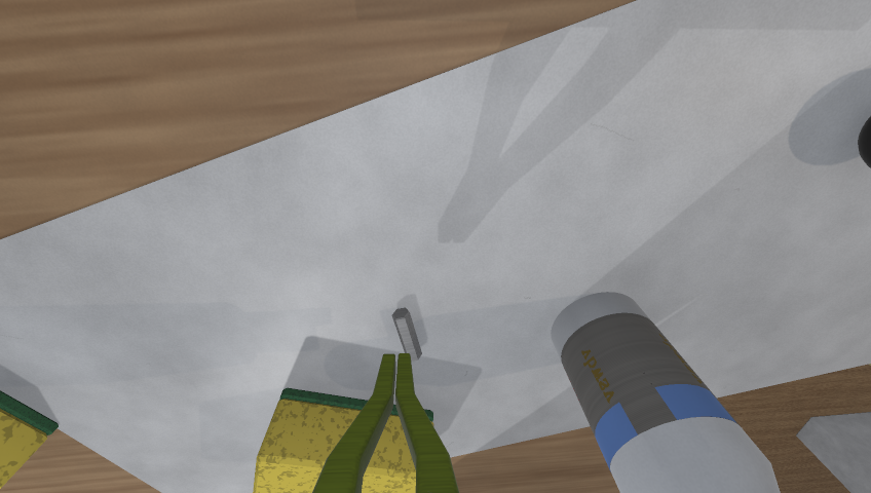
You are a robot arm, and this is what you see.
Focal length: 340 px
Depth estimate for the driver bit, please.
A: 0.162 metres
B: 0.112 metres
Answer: A
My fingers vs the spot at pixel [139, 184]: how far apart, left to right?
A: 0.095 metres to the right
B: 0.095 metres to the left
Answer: B
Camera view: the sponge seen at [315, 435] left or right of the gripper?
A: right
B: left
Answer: B
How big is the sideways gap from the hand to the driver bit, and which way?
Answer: 0.003 metres to the right
